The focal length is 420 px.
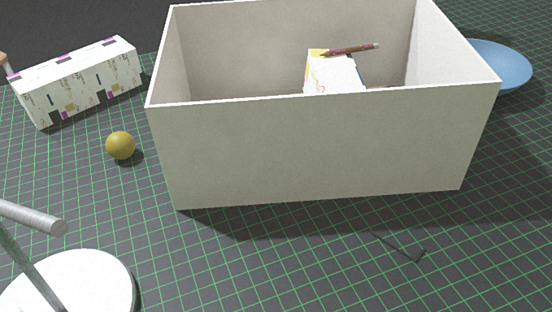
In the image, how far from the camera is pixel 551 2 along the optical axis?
38.19 inches

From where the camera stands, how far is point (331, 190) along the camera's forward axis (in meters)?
0.548

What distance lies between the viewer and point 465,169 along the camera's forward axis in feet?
1.772

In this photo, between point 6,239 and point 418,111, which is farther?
point 418,111

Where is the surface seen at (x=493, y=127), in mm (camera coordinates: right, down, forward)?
(334, -44, 656)

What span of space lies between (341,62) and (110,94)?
0.416 meters

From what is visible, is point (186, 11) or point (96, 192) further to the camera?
point (186, 11)

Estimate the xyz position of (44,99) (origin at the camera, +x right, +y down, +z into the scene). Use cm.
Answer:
(-37.7, -9.2, 66.1)

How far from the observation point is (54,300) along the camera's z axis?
0.418 meters

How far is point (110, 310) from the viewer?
436 millimetres

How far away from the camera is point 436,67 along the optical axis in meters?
0.596

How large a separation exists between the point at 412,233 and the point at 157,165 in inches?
14.39

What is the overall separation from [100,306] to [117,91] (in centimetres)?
42.6

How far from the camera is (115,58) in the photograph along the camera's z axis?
27.95 inches

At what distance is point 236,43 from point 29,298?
0.455 meters

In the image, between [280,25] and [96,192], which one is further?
[280,25]

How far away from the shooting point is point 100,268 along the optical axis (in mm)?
473
